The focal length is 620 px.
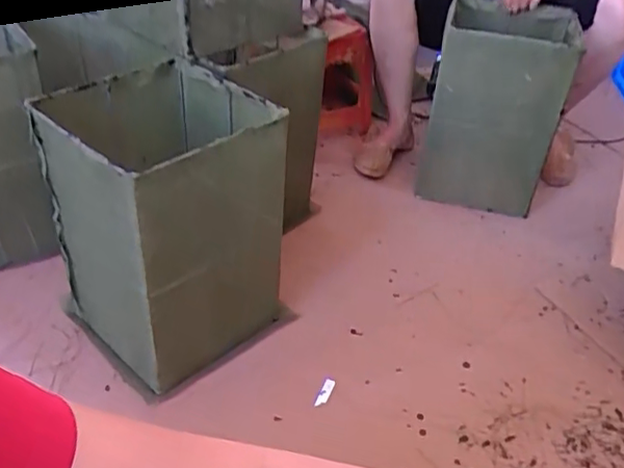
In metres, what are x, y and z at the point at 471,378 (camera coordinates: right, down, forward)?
(0.275, 0.248, 1.061)

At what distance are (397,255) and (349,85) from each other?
26.15 inches

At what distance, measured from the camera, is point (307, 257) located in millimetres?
1369

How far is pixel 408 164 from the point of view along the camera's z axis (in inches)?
67.89

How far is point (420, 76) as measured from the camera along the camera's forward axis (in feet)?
7.040

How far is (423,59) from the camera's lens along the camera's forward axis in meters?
2.093

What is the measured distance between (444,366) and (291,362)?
273mm

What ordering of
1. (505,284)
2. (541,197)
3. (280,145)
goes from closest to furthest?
(280,145)
(505,284)
(541,197)

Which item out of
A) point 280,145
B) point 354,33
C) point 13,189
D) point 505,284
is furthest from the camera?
point 354,33

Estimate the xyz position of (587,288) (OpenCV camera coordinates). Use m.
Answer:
(0.566, 0.112, 1.269)

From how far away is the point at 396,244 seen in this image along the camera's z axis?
138.0 cm

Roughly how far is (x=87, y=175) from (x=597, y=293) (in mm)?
997

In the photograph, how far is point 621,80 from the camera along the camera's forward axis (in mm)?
2042

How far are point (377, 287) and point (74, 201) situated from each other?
0.634 meters

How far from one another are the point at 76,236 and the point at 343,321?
1.657 feet

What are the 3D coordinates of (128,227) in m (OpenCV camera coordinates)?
(-0.241, -0.009, 0.810)

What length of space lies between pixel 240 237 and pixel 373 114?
967 mm

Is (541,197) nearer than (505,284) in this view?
No

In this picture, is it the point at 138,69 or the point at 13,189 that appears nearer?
the point at 138,69

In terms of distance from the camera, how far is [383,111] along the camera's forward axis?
1857 mm

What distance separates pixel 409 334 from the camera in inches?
44.83

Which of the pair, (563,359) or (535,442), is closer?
(535,442)

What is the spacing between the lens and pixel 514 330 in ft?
3.901
